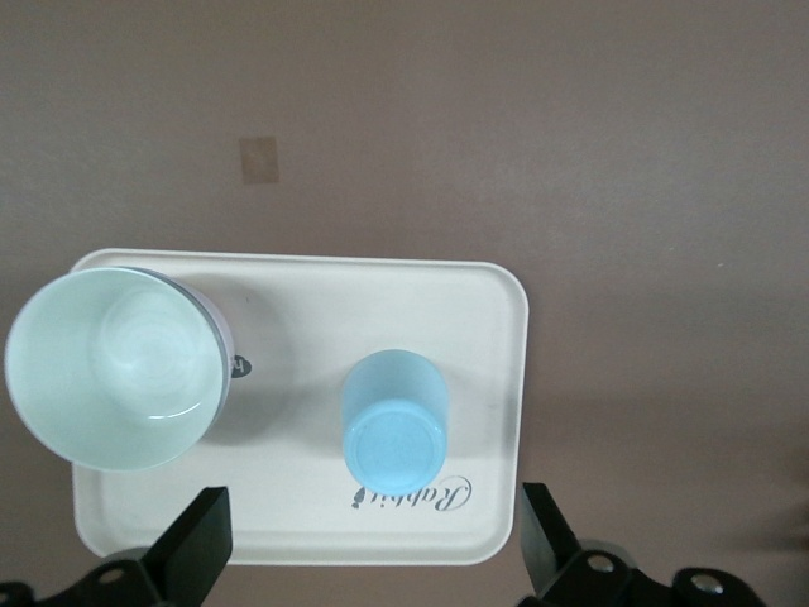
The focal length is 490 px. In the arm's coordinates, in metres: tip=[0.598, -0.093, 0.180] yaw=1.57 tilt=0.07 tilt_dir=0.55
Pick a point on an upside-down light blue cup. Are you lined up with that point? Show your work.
Upside-down light blue cup: at (395, 436)
Spot straight below the gripper: (382, 384)
Gap right in the picture ≈ 0.007 m
Gap up in the picture ≈ -0.022 m
Picture right, in the arm's axes = (cos(yaw), sin(yaw)) = (cos(1.57), sin(1.57)) = (0.001, 1.000)
Picture up, in the arm's axes = (-sin(yaw), cos(yaw)) = (-1.000, 0.001)
Move = gap right · picture right + gap up · picture up = 0.007 · (0.001, 1.000) + (-0.022) · (-1.000, 0.001) = (0.022, 0.007) m
Target = tip + move = (0.598, -0.093) + (0.022, 0.007) = (0.620, -0.086) m
Distance to move = √(0.022² + 0.007²) = 0.023 m
Lined up (within 0.02 m)? 0.023 ≥ 0.02, so no
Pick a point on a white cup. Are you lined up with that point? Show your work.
White cup: at (116, 367)
Spot straight below the gripper: (382, 384)
Gap right in the picture ≈ -0.172 m
Gap up in the picture ≈ 0.005 m
Picture right, in the arm's axes = (cos(yaw), sin(yaw)) = (cos(1.57), sin(1.57)) = (0.001, 1.000)
Picture up, in the arm's axes = (-sin(yaw), cos(yaw)) = (-1.000, 0.001)
Move = gap right · picture right + gap up · picture up = -0.172 · (0.001, 1.000) + 0.005 · (-1.000, 0.001) = (-0.005, -0.172) m
Target = tip + move = (0.598, -0.093) + (-0.005, -0.172) = (0.593, -0.265) m
Distance to move = √((-0.005)² + (-0.172)²) = 0.172 m
Lined up (within 0.02 m)? 0.172 ≥ 0.02, so no
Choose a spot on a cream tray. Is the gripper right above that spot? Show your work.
Cream tray: at (379, 291)
Spot straight below the gripper: (382, 384)
Gap right in the picture ≈ -0.001 m
Gap up in the picture ≈ 0.048 m
Picture right, in the arm's axes = (cos(yaw), sin(yaw)) = (cos(1.57), sin(1.57)) = (0.001, 1.000)
Picture up, in the arm's axes = (-sin(yaw), cos(yaw)) = (-1.000, 0.001)
Move = gap right · picture right + gap up · picture up = -0.001 · (0.001, 1.000) + 0.048 · (-1.000, 0.001) = (-0.048, -0.001) m
Target = tip + move = (0.598, -0.093) + (-0.048, -0.001) = (0.550, -0.094) m
Distance to move = √((-0.048)² + (-0.001)²) = 0.048 m
Lined up (within 0.02 m)? 0.048 ≥ 0.02, so no
